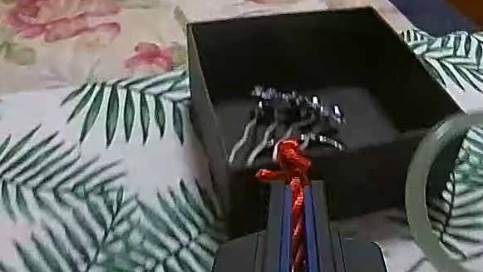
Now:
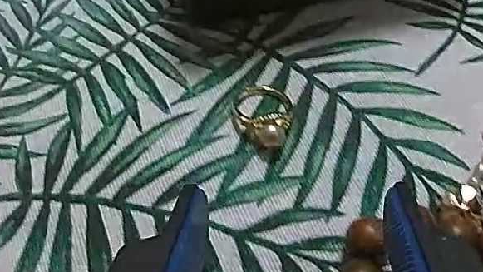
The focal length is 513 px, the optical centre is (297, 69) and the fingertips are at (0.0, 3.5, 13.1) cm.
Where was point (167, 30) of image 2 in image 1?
[213, 240]
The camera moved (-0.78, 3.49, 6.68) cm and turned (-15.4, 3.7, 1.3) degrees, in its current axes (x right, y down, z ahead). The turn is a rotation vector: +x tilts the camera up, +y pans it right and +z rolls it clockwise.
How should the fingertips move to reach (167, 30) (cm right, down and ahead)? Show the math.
In image 1: (213, 240)
Lens distortion: too large to triangulate
Depth ≈ 19.4 cm
Right of the camera ≈ -5.1 cm
Down from the camera ≈ -1.5 cm
Offset = (right, down, depth) - fingertips = (-5.1, -1.5, 19.4) - (0.0, 3.5, 13.1) = (-5.1, -5.0, 6.3) cm
Would the fingertips close on that exact spot? no
